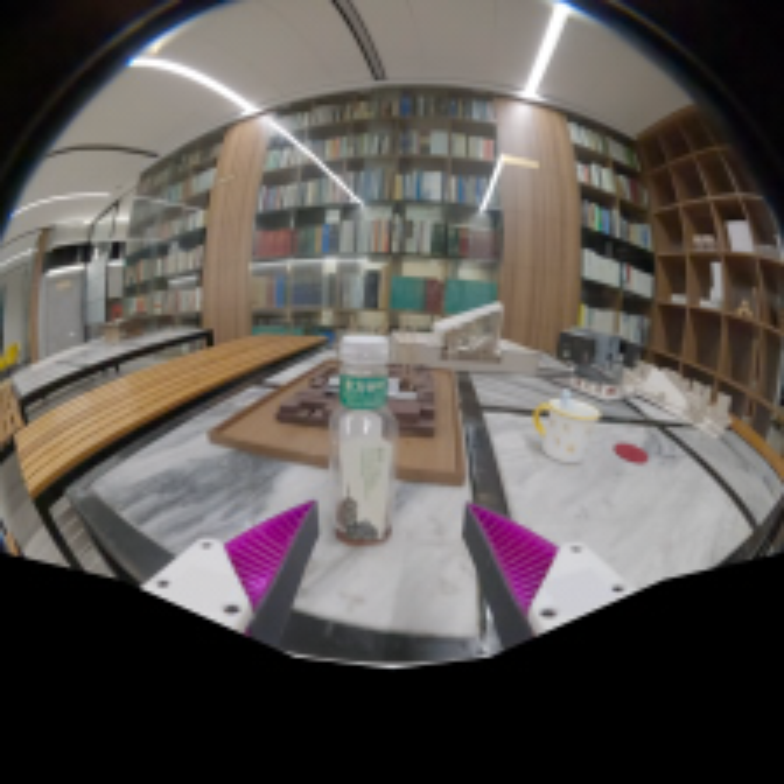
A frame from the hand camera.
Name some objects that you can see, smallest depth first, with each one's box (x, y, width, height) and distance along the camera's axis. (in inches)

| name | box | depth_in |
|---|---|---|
| clear plastic bottle | [329, 336, 70, 210] | 10.0 |
| white yellow mug | [532, 399, 70, 63] | 17.3 |
| wooden tray | [210, 360, 256, 126] | 17.9 |
| red round coaster | [616, 444, 32, 22] | 18.8 |
| black box | [556, 332, 39, 32] | 35.0 |
| wooden bookshelf | [252, 88, 248, 244] | 91.0 |
| book | [424, 280, 20, 35] | 95.2 |
| book | [364, 270, 18, 38] | 96.8 |

